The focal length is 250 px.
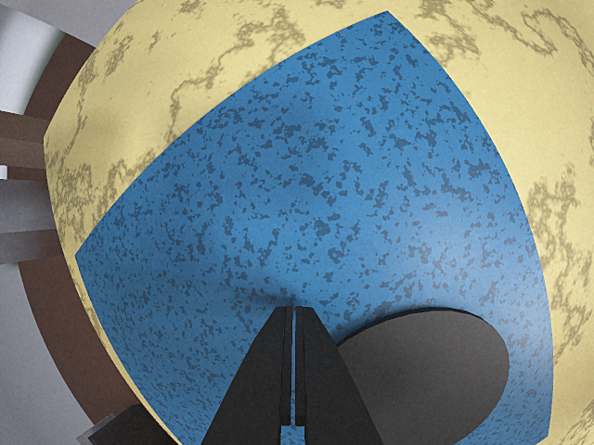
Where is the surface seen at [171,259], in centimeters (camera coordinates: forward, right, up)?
(10.1, -5.7, -1.7)

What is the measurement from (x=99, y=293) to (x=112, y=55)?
169 mm

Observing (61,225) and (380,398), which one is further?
(61,225)

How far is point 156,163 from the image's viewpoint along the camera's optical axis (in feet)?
0.33

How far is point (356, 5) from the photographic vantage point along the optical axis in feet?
0.25

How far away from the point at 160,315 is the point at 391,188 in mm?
120

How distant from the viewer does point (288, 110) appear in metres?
0.09

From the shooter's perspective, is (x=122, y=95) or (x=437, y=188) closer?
(x=437, y=188)

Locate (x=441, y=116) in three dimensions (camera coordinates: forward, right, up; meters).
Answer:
(0.073, 0.052, 0.038)

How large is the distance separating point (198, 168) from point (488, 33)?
14.6cm

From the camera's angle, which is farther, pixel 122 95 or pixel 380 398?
pixel 122 95

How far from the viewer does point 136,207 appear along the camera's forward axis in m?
0.11

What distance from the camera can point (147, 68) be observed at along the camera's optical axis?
105mm

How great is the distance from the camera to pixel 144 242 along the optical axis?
0.10 m

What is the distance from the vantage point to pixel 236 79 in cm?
9.1

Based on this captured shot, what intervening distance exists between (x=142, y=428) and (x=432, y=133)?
2402mm

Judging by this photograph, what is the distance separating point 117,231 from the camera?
4.35 inches
